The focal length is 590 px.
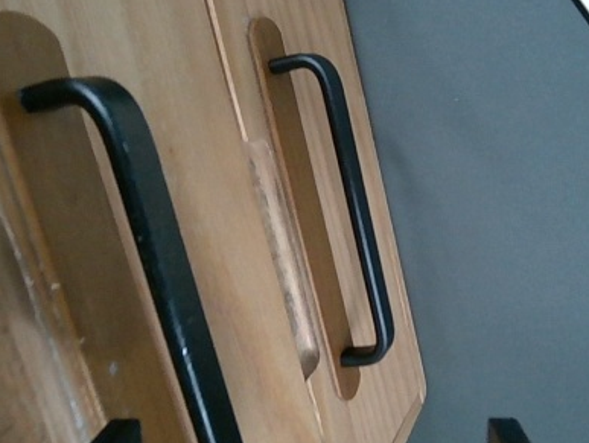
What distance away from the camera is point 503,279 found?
1.336 ft

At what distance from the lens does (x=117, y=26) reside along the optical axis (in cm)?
21.2

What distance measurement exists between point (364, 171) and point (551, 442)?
0.822 feet

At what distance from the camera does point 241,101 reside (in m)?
0.274

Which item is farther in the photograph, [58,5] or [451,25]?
[451,25]

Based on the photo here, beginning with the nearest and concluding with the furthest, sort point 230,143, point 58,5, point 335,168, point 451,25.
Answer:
point 58,5 → point 230,143 → point 335,168 → point 451,25

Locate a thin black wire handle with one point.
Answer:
(165, 320)

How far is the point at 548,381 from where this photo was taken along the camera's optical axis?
412 millimetres

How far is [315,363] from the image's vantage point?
305mm

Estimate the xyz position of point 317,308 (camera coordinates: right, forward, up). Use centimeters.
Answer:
(1.3, 31.1, -4.6)

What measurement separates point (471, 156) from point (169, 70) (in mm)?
233

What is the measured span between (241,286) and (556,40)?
0.249m

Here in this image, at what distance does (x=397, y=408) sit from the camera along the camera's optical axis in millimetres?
394

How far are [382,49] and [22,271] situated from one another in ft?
0.987

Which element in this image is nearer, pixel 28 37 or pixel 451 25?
pixel 28 37

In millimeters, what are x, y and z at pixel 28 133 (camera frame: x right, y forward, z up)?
(-74, 169, 25)

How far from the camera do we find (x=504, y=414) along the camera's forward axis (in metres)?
0.436

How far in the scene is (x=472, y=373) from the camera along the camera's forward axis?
1.439ft
